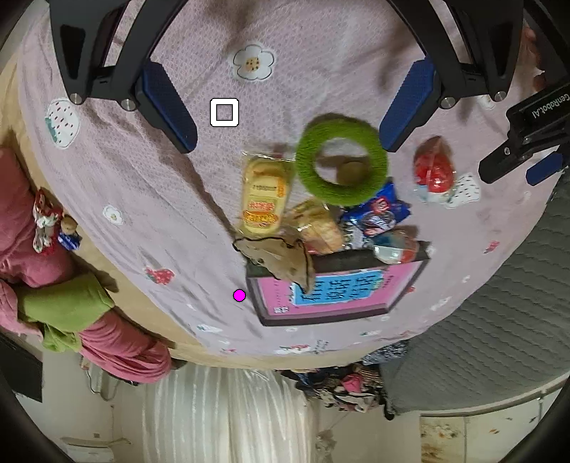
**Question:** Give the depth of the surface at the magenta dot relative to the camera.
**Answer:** I'd estimate 40.2 centimeters.

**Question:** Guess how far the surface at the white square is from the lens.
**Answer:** Somewhere near 16.4 centimeters.

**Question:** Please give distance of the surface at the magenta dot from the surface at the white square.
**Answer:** roughly 34.5 centimeters

